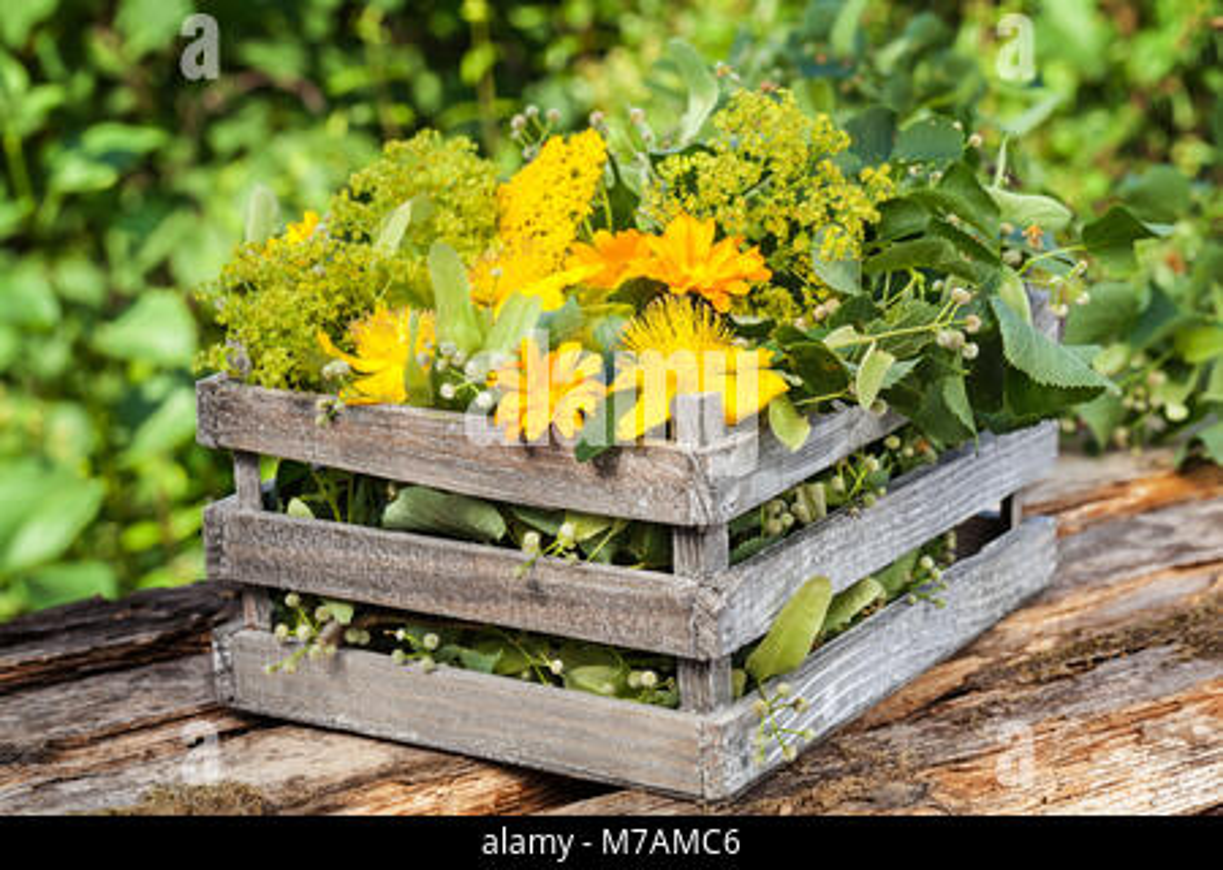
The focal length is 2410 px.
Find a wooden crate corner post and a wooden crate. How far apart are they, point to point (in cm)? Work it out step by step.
Wooden crate corner post: at (702, 558), depth ≈ 97.5 cm
Wooden crate: at (599, 591), depth ≈ 99.6 cm
Gap across the image ≈ 4.4 cm
Depth gap = 99.6 − 97.5 = 2.1 cm
Distance = √(gap across the image² + depth gap²) = √(4.4² + 2.1²) = 4.9 cm
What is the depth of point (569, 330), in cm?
98.8
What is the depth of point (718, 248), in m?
0.996
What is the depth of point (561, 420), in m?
0.972
